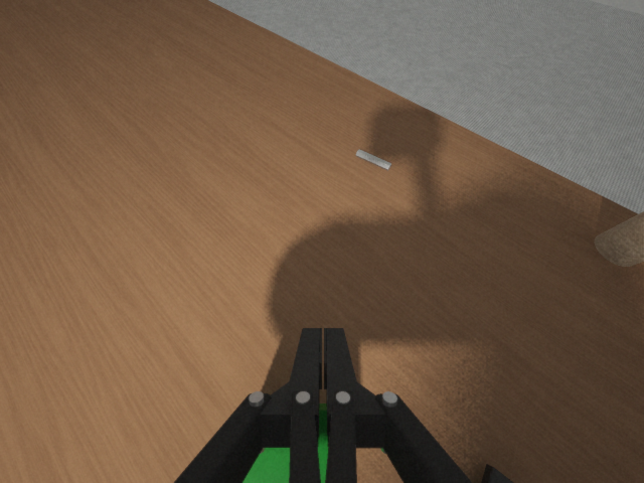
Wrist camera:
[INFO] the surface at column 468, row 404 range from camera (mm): 145
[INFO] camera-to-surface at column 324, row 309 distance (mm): 170
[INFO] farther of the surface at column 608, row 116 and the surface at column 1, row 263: surface at column 608, row 116
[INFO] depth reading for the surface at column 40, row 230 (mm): 192
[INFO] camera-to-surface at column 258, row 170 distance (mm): 233
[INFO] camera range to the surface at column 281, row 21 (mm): 2044
